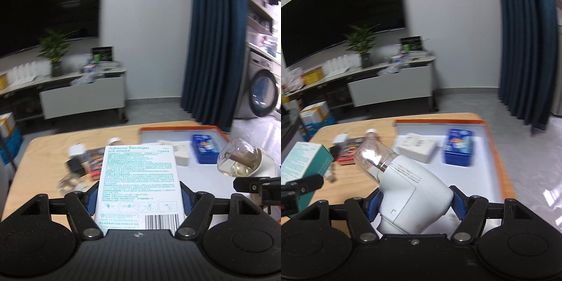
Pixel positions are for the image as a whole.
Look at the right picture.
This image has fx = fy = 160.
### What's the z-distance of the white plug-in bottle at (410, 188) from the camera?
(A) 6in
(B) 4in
B

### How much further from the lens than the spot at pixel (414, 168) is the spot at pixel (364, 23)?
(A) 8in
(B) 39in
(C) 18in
B

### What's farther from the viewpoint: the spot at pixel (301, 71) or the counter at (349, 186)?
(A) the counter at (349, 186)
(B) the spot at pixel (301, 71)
B

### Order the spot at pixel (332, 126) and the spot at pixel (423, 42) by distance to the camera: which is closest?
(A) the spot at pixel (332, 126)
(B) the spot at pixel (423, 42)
A

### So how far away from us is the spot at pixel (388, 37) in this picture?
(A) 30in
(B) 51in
B

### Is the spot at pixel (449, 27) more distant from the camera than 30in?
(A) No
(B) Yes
B

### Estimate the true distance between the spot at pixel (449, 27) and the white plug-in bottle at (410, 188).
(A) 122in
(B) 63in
B

